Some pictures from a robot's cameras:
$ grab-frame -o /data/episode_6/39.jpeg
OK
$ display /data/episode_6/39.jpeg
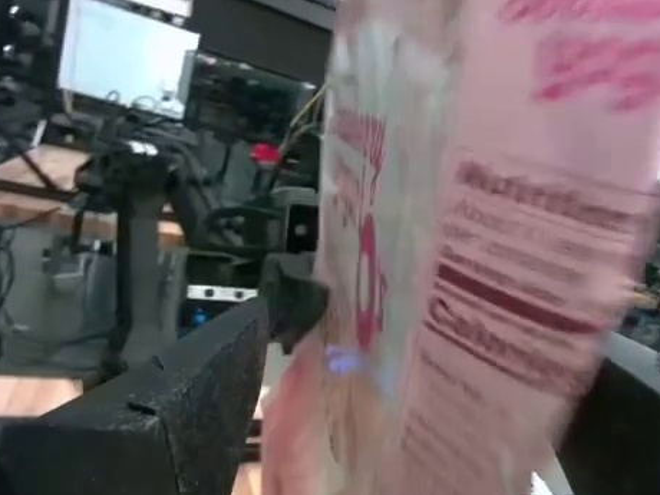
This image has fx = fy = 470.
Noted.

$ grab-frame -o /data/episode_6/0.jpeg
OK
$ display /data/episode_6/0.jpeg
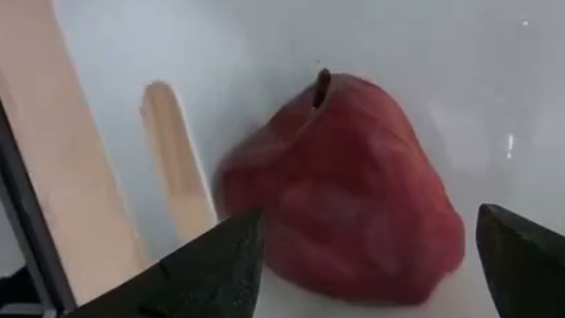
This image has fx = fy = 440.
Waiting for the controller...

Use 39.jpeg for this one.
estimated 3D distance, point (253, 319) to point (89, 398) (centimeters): 4
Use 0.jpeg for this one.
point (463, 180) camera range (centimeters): 18
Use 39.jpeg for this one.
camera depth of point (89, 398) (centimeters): 7
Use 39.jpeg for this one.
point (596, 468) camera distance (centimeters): 8
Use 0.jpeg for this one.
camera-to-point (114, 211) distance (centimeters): 24
